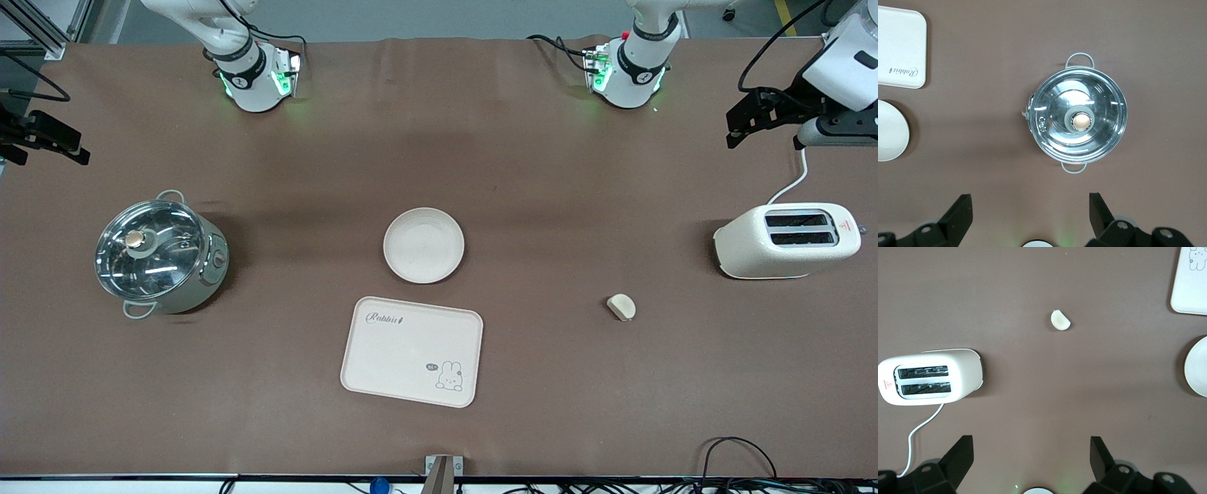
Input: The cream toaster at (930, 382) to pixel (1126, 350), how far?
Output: approximately 57.1 cm
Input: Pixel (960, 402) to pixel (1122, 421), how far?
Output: approximately 54.6 cm
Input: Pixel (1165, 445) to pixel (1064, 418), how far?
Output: approximately 35.7 cm
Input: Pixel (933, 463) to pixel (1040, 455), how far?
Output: approximately 62.6 cm
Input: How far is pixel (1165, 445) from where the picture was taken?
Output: approximately 66.8 cm
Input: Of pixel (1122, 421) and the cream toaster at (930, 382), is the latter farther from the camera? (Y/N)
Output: N
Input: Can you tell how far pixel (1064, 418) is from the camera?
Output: approximately 66.4 cm
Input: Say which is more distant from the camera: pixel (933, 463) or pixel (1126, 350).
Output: pixel (1126, 350)
